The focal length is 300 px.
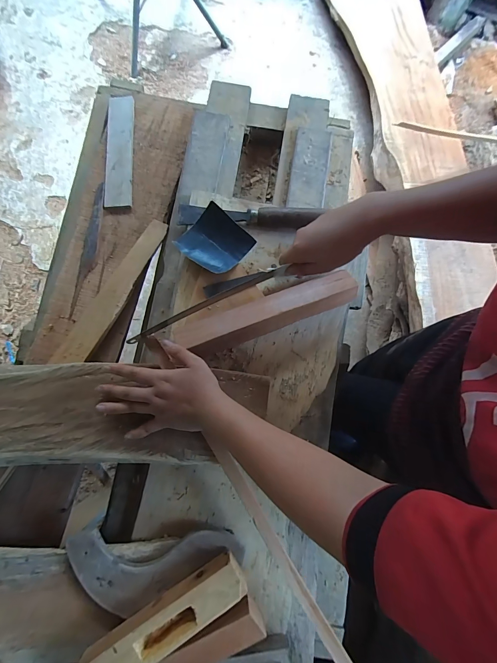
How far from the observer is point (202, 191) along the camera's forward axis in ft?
1.716

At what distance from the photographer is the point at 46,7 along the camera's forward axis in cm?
144.5

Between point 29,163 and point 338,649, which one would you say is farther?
point 29,163

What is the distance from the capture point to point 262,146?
624mm

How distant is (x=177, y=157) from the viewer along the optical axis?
1.973ft

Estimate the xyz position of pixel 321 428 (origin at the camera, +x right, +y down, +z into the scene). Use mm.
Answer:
(117, 155, 476)

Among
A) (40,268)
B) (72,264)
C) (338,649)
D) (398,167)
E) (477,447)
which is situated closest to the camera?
(477,447)

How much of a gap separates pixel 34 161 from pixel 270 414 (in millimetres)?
1550

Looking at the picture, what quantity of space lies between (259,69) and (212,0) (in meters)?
0.437

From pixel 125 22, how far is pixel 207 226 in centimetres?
172.3

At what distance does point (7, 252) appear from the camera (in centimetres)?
123.8

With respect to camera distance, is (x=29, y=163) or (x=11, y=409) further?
(x=29, y=163)

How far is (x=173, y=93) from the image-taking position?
4.734ft

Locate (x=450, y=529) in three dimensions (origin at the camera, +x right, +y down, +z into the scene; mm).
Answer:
(117, 115, 173)

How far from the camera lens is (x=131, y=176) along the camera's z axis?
0.574m

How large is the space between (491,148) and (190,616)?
163.3 centimetres

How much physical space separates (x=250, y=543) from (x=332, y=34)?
6.791 feet

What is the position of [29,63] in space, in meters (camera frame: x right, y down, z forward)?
(-1.034, -1.269, 1.416)

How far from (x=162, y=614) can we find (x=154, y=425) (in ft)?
0.725

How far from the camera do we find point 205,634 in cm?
36.9

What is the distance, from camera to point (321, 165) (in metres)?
0.557

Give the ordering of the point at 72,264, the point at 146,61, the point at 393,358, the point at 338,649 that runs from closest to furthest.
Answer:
the point at 338,649, the point at 72,264, the point at 393,358, the point at 146,61

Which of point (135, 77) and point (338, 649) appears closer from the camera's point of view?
point (338, 649)
